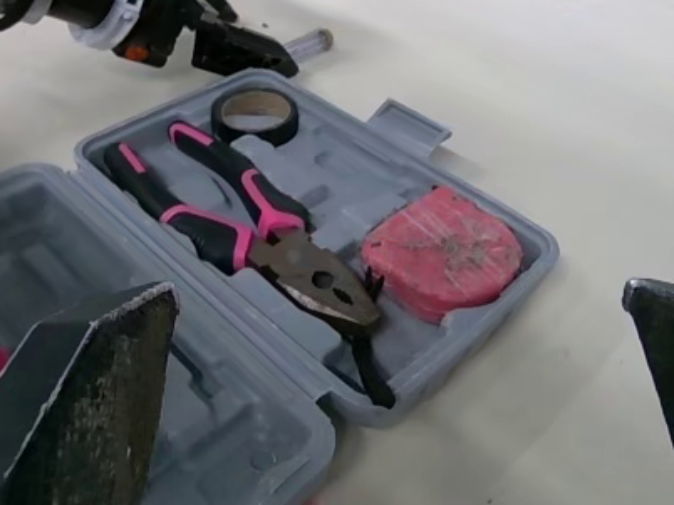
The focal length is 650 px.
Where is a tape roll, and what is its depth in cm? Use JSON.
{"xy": [262, 113], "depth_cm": 33.0}
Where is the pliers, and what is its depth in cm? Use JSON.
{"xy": [302, 270], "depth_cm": 25.1}
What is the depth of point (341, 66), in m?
0.38
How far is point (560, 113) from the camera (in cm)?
35.6
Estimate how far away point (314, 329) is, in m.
0.23
